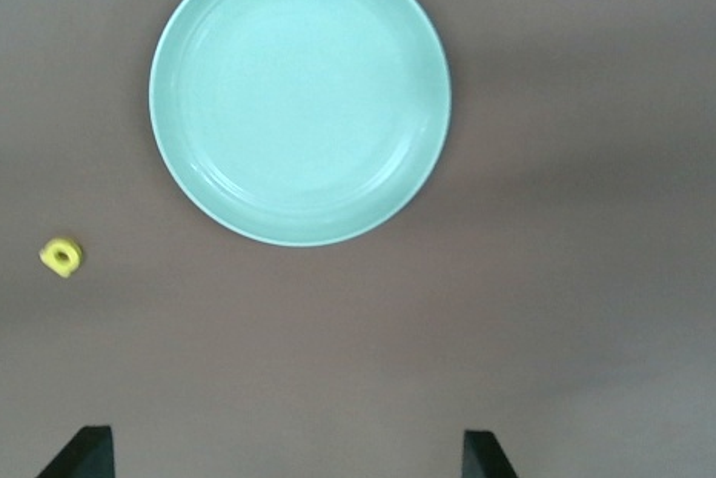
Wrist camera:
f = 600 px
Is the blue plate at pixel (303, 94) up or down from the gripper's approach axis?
up
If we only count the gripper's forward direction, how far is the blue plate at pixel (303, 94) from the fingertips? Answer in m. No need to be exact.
approximately 0.26 meters
